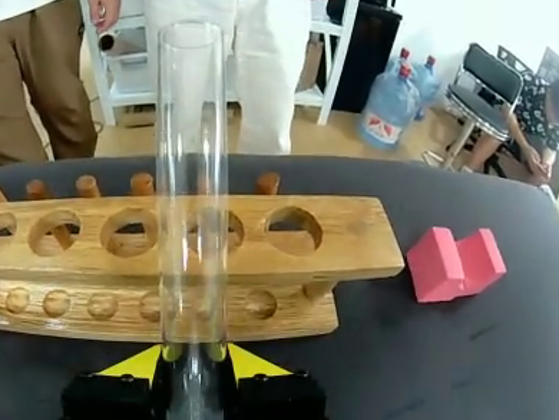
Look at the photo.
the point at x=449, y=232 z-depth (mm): 203
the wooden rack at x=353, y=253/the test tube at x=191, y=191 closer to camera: test tube
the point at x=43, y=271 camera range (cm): 7.8
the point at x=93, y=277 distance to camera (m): 0.085
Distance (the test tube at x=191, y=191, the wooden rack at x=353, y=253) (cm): 6.3
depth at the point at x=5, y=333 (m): 0.118
